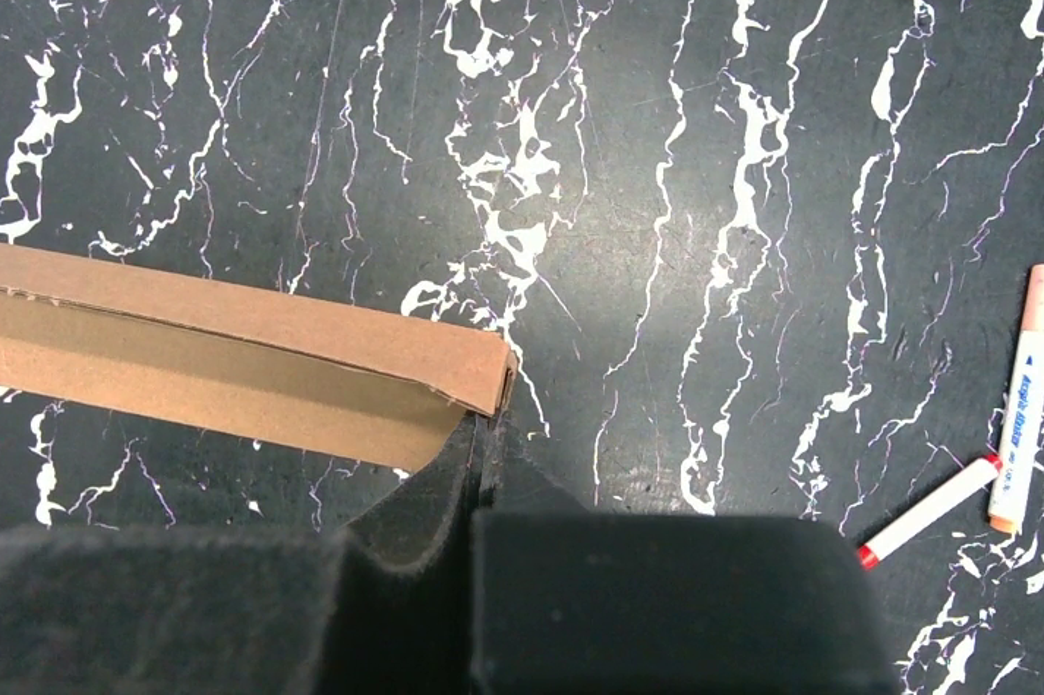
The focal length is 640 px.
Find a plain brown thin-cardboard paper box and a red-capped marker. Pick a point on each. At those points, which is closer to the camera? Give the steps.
Plain brown thin-cardboard paper box: pixel (349, 381), depth: about 15.3 cm
Red-capped marker: pixel (983, 468), depth: about 28.6 cm
Comparison: 15.3 < 28.6
Answer: plain brown thin-cardboard paper box
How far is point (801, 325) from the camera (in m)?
0.29
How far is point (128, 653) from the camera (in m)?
0.03
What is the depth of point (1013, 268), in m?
0.29
